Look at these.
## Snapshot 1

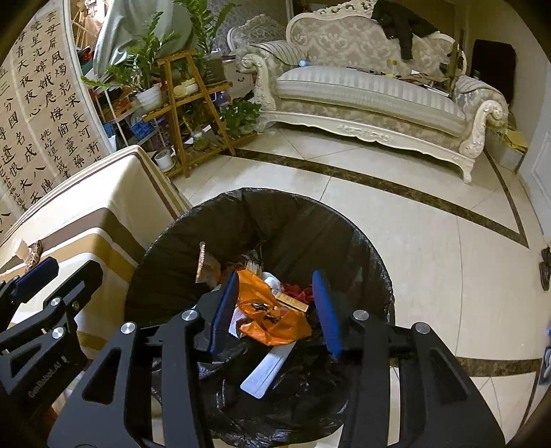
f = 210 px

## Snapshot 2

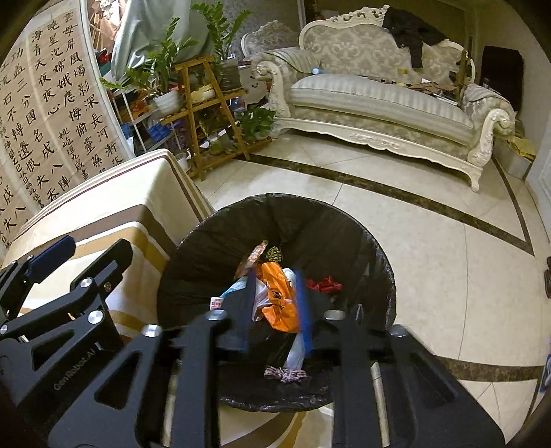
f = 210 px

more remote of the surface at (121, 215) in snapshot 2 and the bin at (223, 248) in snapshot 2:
The bin at (223, 248) in snapshot 2.
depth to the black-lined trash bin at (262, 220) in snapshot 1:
0.288 m.
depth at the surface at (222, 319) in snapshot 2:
0.074 m.
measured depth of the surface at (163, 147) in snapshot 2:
1.307 m.
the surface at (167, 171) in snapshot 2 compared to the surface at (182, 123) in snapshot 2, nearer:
The surface at (167, 171) in snapshot 2.
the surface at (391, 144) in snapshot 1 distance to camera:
1.151 m.
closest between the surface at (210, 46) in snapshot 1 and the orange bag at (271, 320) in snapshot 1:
The orange bag at (271, 320) in snapshot 1.
